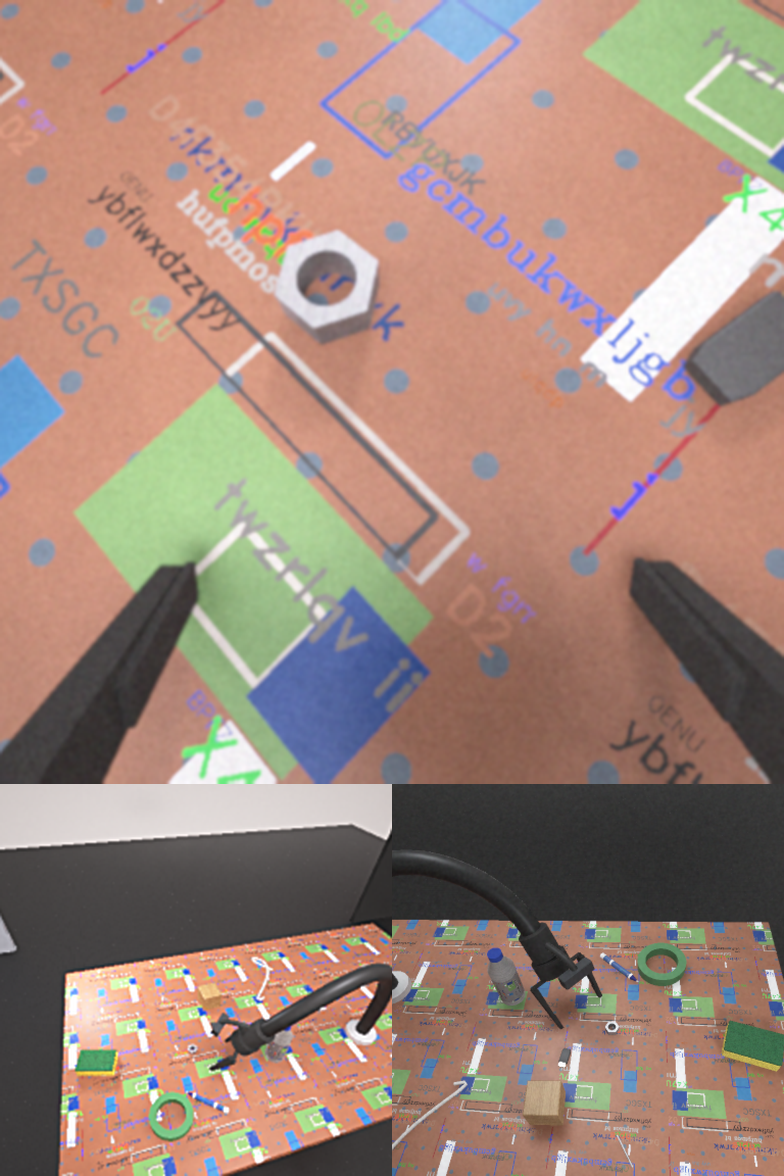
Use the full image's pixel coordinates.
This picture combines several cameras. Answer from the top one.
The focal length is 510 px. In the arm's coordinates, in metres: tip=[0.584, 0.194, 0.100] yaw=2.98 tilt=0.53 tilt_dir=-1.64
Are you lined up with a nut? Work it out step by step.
Nut: pixel (321, 264)
Where the gripper would land: (414, 575)
Gap right in the picture ≈ -0.024 m
Gap up in the picture ≈ 0.086 m
Picture right, in the arm's axes = (cos(yaw), sin(yaw)) = (cos(2.98), sin(2.98)) = (-0.987, 0.161)
Picture up, in the arm's axes = (-sin(yaw), cos(yaw)) = (-0.161, -0.987)
Move = gap right · picture right + gap up · picture up = -0.024 · (-0.987, 0.161) + 0.086 · (-0.161, -0.987) = (0.010, -0.089) m
Target = tip + move = (0.584, 0.194) + (0.010, -0.089) = (0.594, 0.105) m
Length of the move = √(0.010² + (-0.089)²) = 0.090 m
Lined up (within 0.02 m)? 0.090 ≥ 0.02, so no
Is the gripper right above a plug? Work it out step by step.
Plug: pixel (760, 344)
Where the gripper would land: (414, 575)
Gap right in the picture ≈ 0.093 m
Gap up in the picture ≈ 0.058 m
Picture right, in the arm's axes = (cos(yaw), sin(yaw)) = (cos(2.98), sin(2.98)) = (-0.987, 0.161)
Picture up, in the arm's axes = (-sin(yaw), cos(yaw)) = (-0.161, -0.987)
Move = gap right · picture right + gap up · picture up = 0.093 · (-0.987, 0.161) + 0.058 · (-0.161, -0.987) = (-0.101, -0.042) m
Target = tip + move = (0.584, 0.194) + (-0.101, -0.042) = (0.483, 0.152) m
Length of the move = √((-0.101)² + (-0.042)²) = 0.109 m
Lined up (within 0.02 m)? 0.109 ≥ 0.02, so no
